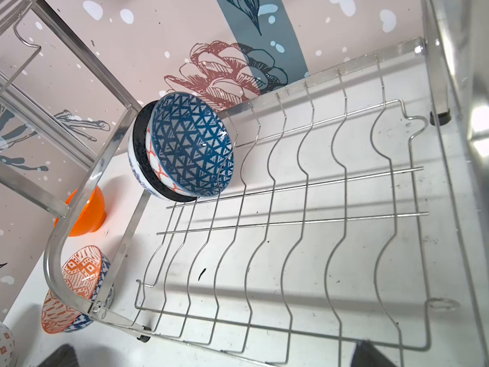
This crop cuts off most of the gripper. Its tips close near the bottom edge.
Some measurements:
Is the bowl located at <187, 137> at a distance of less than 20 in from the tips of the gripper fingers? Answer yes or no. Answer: Yes.
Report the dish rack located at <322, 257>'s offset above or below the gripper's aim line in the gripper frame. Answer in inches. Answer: 3.2 down
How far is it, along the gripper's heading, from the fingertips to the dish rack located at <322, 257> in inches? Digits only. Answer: 6.0
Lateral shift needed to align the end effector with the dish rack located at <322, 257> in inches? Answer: 4.2 to the right
